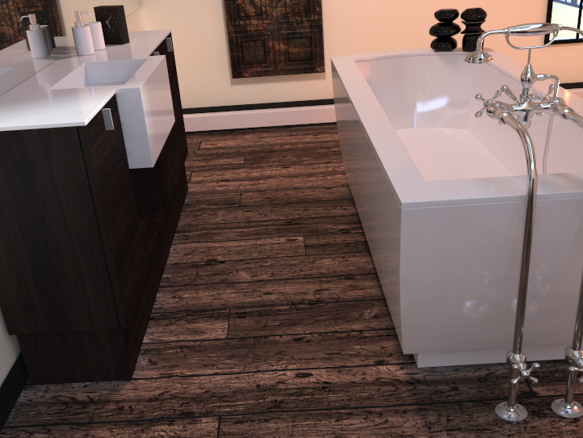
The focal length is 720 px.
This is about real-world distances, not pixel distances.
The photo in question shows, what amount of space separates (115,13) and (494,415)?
224 cm

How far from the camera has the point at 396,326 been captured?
220cm

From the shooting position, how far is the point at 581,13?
4940 millimetres

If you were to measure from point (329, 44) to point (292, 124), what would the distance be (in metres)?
0.61

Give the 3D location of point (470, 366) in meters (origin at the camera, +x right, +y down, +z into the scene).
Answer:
(0.56, 0.46, 2.23)

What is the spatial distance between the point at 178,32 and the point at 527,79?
3.45 m

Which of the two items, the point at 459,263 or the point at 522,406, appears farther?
the point at 522,406

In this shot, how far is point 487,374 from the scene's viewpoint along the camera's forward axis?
219cm

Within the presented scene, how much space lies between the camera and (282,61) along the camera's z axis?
4947mm

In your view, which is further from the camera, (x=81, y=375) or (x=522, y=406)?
(x=81, y=375)

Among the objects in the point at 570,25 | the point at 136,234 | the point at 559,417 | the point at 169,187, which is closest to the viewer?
the point at 559,417

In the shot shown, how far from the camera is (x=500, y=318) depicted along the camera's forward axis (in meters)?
2.03

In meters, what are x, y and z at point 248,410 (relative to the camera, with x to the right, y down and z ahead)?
(-0.13, 0.56, 2.09)

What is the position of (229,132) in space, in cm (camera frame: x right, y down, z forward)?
(-43, -60, 496)

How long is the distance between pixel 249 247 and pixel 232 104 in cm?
221

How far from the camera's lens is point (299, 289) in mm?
2754

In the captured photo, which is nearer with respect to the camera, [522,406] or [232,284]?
[522,406]

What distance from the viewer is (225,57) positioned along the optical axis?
4.99 metres

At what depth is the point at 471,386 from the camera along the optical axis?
2140 millimetres

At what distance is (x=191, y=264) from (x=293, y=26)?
7.91 ft

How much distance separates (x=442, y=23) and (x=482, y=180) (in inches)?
76.9

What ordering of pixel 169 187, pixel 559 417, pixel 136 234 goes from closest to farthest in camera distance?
pixel 559 417
pixel 136 234
pixel 169 187

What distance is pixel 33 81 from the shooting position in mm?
2451
